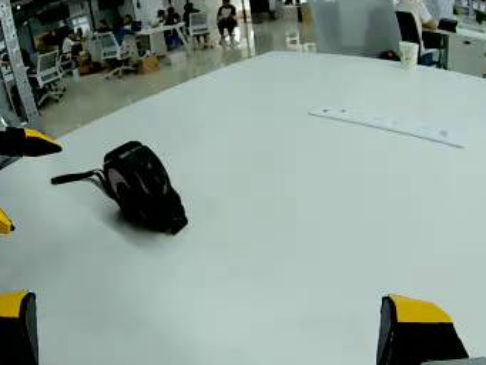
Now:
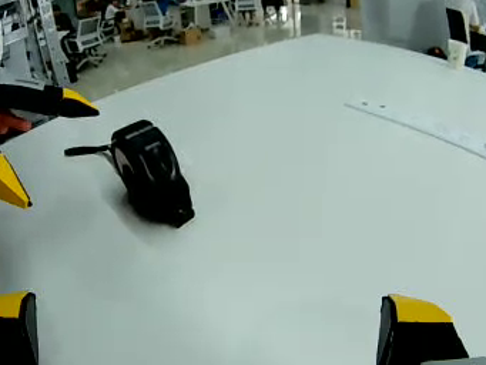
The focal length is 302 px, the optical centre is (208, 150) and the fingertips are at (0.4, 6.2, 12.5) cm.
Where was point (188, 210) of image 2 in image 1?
[182, 218]
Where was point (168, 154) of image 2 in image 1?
[160, 169]
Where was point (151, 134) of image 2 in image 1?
[142, 152]
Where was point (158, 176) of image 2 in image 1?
[153, 188]
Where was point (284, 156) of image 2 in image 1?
[260, 163]
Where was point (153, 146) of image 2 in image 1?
[146, 162]
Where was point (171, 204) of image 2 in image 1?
[166, 213]
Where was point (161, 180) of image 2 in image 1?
[156, 192]
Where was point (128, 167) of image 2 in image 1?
[124, 184]
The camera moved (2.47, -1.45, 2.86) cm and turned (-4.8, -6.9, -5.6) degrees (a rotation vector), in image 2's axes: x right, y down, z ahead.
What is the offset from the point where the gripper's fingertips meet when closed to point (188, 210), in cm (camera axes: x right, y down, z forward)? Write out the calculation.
Match in image 1: (182, 218)
Lens distortion: small
Without the rotation = (182, 218) rotated by (4.8, 6.9, 5.6) degrees = (213, 191)
Parallax in x = 213 - 188 = 25 px
Pixels from centre = 213 - 208 = 5 px
Depth = (focal length × move right - pixels from centre × move ahead) / parallax = (302 × 2.47 - 5 × 2.86) / 25 = (745.94 - 14.3) / 25 = 731.64 / 25 = 29.3 cm
Right of the camera = (x - centre x) × depth / focal length = (188 - 208) × 29.3 / 302 = -1.9 cm
Down from the camera = (y - centre y) × depth / focal length = (210 - 150) × 29.3 / 302 = 5.8 cm
Offset = (right, down, depth) - fingertips = (-1.9, 5.8, 29.3) - (0.4, 6.2, 12.5) = (-2.3, -0.4, 16.8) cm
Between the fingers? no
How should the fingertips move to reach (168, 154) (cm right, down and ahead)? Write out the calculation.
Match in image 1: (160, 169)
Lens distortion: small
Without the rotation = (160, 169) rotated by (4.8, 6.9, 5.6) degrees = (196, 141)
Parallax in x = 196 - 168 = 28 px
Pixels from centre = 196 - 208 = -12 px
Depth = (focal length × move right - pixels from centre × move ahead) / parallax = (302 × 2.47 - (-12) × 2.86) / 28 = (745.94 - (-34.32)) / 28 = 780.26 / 28 = 27.9 cm
Right of the camera = (x - centre x) × depth / focal length = (168 - 208) × 27.9 / 302 = -3.7 cm
Down from the camera = (y - centre y) × depth / focal length = (154 - 150) × 27.9 / 302 = 0.4 cm
Offset = (right, down, depth) - fingertips = (-3.7, 0.4, 27.9) - (0.4, 6.2, 12.5) = (-4.1, -5.8, 15.4) cm
Between the fingers? no
